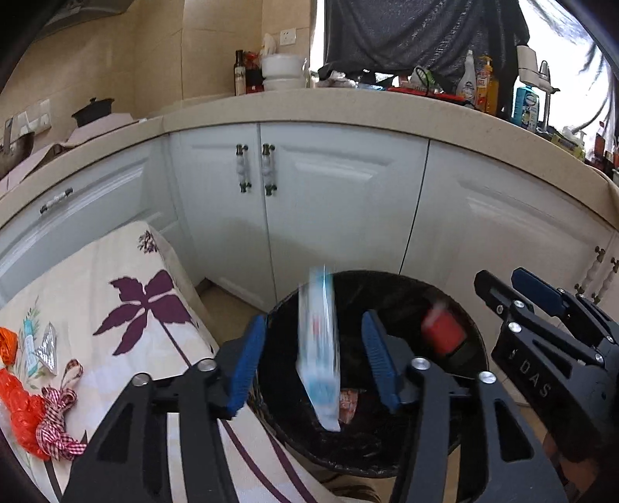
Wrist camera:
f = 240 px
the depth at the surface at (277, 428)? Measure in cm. Estimated at 16.2 cm.
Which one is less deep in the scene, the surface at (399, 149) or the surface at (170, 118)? The surface at (399, 149) is nearer the lens.
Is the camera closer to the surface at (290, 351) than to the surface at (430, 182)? yep
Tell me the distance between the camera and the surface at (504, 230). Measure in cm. I'd say 30.6 cm.
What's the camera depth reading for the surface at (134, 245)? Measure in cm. About 26.7 cm from the camera.
